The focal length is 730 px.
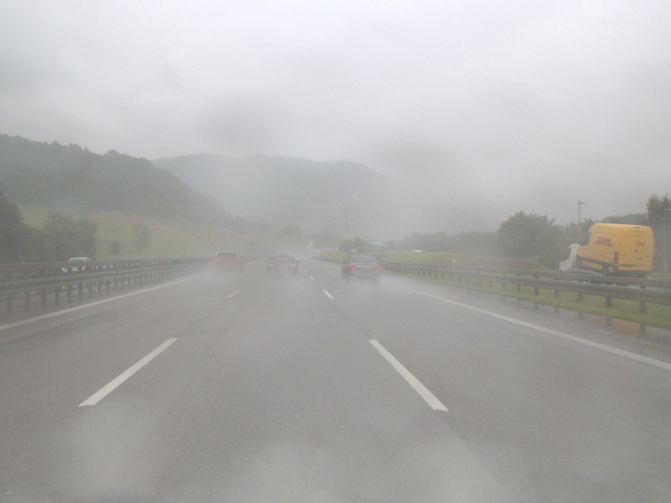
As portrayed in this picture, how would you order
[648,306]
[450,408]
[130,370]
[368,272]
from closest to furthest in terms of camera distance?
[450,408]
[130,370]
[648,306]
[368,272]

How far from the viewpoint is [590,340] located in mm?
13575

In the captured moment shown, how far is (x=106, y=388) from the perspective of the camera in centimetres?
804

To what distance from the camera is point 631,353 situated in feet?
38.3

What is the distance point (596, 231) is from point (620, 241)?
9.41 feet

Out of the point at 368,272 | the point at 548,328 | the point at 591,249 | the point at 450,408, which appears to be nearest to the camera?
the point at 450,408

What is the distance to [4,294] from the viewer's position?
17203 mm

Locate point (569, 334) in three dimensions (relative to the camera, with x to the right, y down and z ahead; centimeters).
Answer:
(458, 155, 1450)

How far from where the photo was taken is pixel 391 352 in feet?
37.2

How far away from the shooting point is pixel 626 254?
3614 centimetres

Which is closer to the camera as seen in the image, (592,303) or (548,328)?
(548,328)

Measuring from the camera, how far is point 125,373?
9064mm

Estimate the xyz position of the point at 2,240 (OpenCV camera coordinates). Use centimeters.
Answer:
(-3370, -111, 7241)

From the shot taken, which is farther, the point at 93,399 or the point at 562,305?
the point at 562,305

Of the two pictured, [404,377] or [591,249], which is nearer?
[404,377]

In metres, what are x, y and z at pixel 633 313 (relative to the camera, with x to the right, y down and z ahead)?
(7.27, 1.45, 18.09)

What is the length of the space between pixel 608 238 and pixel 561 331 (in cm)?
2414

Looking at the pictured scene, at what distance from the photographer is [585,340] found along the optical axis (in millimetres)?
13580

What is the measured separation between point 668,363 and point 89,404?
8.08 metres

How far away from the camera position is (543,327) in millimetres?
15682

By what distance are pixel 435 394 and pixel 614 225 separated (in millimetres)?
31858

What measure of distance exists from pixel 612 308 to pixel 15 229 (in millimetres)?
71343

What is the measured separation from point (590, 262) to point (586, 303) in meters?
18.6
